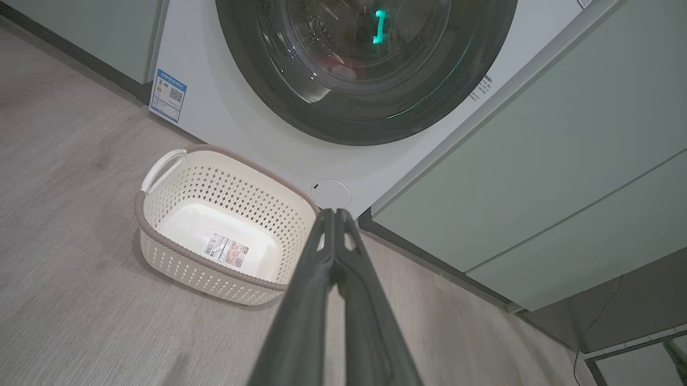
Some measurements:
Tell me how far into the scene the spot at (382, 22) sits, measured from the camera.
About 0.477 metres.
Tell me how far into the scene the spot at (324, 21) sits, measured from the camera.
About 0.495 metres.
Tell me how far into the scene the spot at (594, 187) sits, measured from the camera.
About 0.637 metres.
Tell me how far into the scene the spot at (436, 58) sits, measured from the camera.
About 0.473 metres.
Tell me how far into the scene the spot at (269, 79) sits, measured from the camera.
About 0.521 metres.
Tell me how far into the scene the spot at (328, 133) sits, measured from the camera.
About 0.569 metres.
